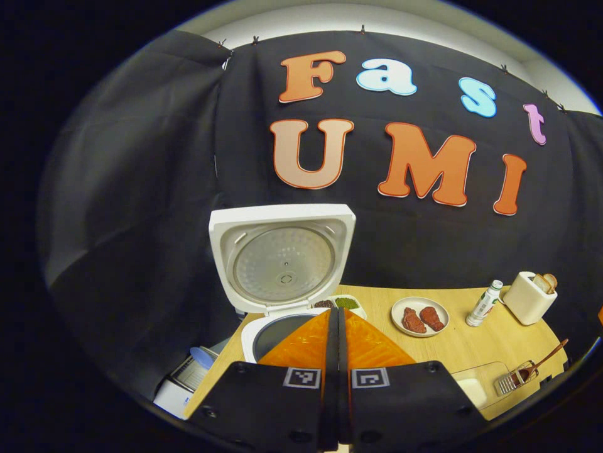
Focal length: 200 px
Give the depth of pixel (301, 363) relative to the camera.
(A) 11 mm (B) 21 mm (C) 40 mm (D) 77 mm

(D)

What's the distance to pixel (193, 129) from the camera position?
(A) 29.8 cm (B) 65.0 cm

(B)

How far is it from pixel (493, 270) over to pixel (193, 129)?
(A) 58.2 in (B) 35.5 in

(A)

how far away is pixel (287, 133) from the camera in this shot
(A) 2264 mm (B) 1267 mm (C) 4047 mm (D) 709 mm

(D)

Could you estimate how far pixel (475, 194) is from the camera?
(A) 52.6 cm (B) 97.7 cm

(A)

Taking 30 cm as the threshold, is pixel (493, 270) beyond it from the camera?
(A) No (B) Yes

(B)

